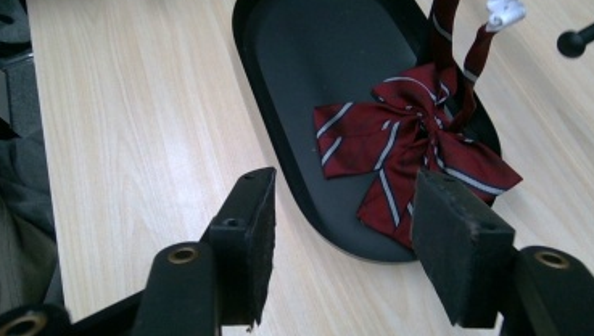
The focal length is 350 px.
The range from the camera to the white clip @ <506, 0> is 144 mm.
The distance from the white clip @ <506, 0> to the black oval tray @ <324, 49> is 193 mm.
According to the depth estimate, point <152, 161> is 311 mm from the camera.
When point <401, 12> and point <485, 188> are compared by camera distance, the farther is point <401, 12>.
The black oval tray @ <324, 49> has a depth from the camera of 321 mm.
